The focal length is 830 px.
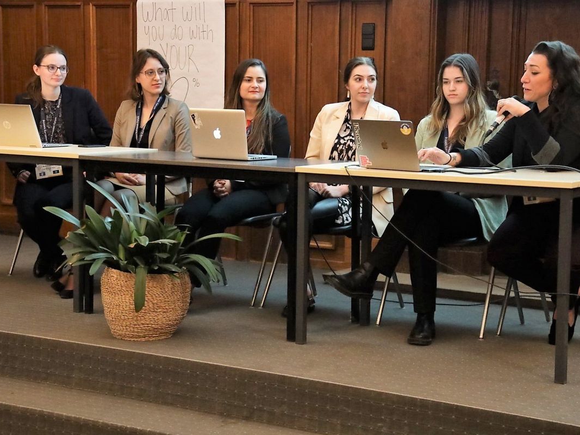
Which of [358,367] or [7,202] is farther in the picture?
[7,202]

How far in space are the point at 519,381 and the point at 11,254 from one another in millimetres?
3590

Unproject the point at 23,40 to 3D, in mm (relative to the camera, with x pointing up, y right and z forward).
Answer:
(1284, -1933, 5997)

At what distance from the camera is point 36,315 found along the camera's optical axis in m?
3.87

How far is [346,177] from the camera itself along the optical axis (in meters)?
3.26

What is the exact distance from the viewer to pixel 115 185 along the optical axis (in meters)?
4.50

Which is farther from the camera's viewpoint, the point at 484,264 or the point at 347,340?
the point at 484,264

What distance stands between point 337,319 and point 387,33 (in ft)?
6.02

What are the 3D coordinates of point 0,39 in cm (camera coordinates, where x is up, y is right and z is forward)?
(130, -212, 607)

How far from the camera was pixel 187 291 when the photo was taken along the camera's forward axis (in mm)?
3546

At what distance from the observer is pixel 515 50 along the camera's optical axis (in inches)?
178

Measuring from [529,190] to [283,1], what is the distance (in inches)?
105

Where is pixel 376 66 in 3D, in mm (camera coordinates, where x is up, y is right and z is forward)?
(888, 512, 4858)

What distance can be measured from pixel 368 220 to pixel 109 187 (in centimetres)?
149

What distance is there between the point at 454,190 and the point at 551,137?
506mm

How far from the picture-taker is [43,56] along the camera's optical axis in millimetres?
4640

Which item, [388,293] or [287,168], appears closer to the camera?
[287,168]

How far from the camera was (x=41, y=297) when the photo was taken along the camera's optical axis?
4.24 meters

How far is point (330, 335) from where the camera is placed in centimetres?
357

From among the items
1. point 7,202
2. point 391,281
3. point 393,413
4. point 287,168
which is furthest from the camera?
point 7,202

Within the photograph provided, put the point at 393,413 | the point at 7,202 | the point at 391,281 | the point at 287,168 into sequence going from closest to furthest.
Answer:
1. the point at 393,413
2. the point at 287,168
3. the point at 391,281
4. the point at 7,202

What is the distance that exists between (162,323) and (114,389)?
33 cm

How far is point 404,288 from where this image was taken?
4499mm
